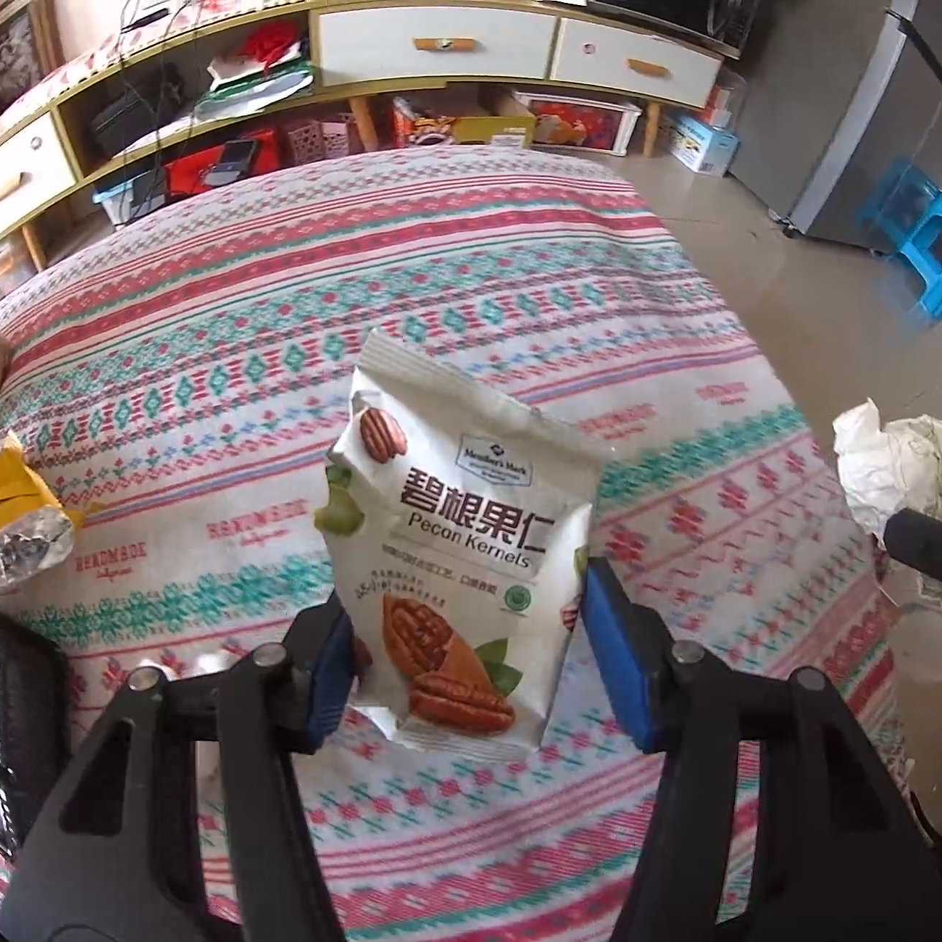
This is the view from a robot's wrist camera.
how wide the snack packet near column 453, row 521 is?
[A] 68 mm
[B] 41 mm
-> A
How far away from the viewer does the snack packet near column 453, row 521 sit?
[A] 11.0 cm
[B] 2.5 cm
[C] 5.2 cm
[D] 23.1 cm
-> A
